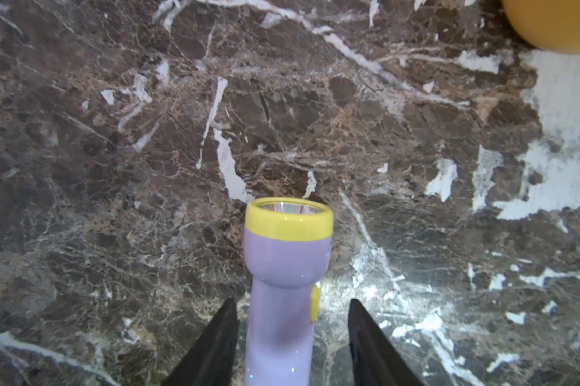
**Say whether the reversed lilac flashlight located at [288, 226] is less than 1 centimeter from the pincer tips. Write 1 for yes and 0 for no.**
0

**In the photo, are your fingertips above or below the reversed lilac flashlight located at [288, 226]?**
below

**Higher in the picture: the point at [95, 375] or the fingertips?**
the fingertips

